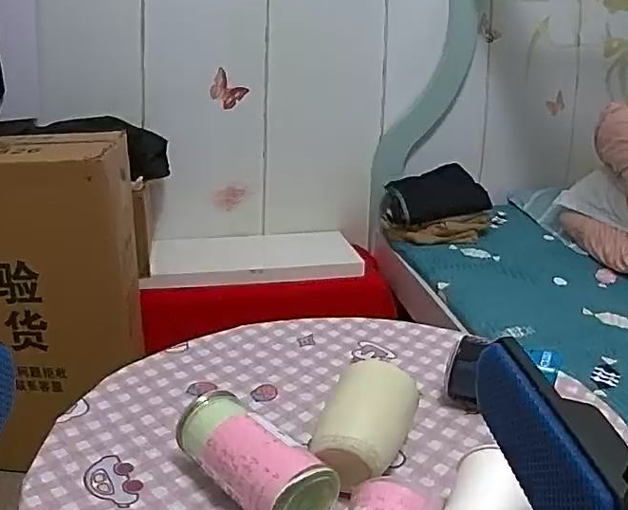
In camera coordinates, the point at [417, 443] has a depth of 0.5 metres.
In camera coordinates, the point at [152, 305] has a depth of 1.6 metres.
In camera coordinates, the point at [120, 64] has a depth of 1.7 metres.
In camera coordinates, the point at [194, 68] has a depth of 1.8 metres.
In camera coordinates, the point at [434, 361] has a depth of 0.7 metres.
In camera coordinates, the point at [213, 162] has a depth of 1.9 metres.
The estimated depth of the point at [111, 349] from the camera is 1.3 metres.
